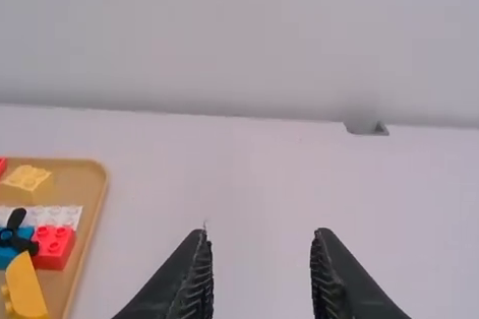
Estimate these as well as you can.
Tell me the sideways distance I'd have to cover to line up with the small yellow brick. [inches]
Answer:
left 9.4 inches
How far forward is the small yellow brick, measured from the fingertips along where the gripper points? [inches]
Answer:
10.4 inches
